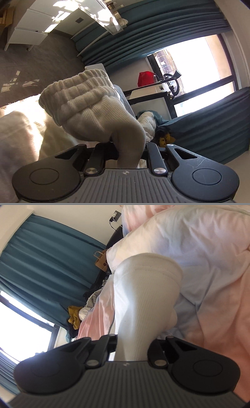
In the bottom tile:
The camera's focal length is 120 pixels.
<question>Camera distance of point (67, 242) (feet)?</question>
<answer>~5.1 feet.</answer>
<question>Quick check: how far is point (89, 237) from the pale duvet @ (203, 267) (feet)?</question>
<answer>~6.6 feet.</answer>
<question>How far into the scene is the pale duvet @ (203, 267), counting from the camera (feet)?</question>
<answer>~0.6 feet.</answer>
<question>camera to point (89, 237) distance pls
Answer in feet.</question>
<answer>~5.7 feet.</answer>
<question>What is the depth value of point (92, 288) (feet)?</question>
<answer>~5.3 feet.</answer>
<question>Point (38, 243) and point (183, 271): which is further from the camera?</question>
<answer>Point (38, 243).</answer>
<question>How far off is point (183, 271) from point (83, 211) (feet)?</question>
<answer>~5.6 feet.</answer>
